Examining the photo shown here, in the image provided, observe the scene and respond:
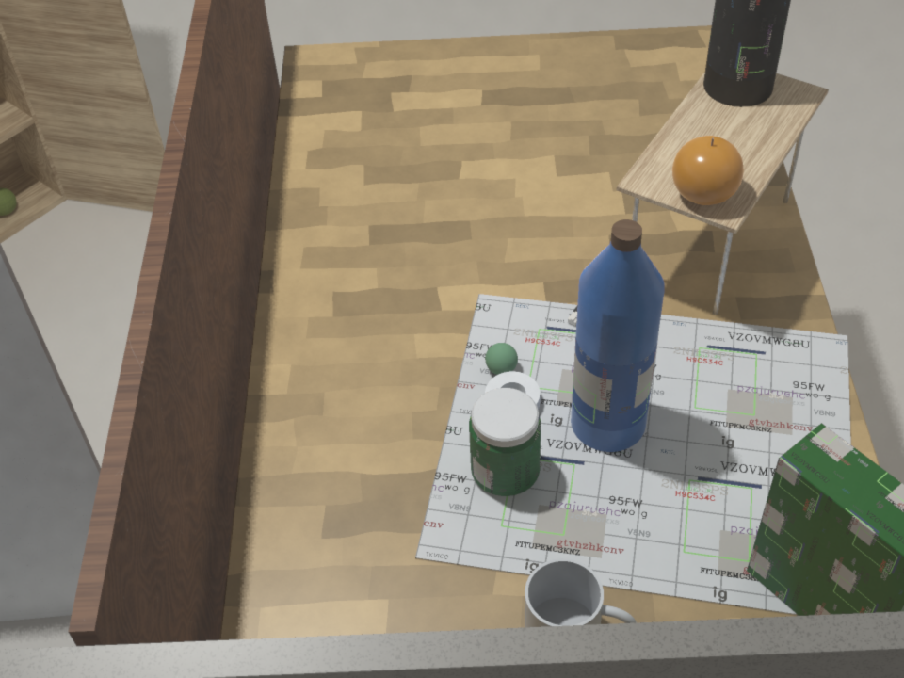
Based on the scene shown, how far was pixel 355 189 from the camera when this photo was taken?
170.9 centimetres

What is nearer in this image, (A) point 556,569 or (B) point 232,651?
(B) point 232,651

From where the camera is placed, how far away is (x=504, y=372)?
4.763ft

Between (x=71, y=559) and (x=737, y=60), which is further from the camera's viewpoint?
(x=71, y=559)

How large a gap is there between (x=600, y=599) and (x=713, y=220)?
0.467 meters

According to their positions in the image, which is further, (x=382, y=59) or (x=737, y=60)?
(x=382, y=59)

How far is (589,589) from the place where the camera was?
1.226m

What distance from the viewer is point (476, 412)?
1.300 meters

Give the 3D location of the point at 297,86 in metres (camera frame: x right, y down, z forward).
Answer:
(-0.240, -0.393, 1.872)

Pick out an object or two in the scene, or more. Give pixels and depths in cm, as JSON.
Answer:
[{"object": "ball", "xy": [501, 358], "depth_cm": 144.3}, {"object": "bottle", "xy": [616, 342], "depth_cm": 124.6}]

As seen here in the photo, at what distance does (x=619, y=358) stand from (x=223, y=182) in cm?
55.8

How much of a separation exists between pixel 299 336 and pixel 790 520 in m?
0.659

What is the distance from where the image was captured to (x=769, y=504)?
118.0 centimetres

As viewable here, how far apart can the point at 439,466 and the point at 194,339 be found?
313 mm

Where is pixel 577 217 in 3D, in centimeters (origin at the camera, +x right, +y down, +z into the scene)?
(17.2, -16.7, 165.4)

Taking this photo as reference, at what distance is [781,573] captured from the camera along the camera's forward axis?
1.229m

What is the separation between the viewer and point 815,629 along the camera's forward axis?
606mm

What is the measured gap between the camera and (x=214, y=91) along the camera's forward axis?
4.808 feet
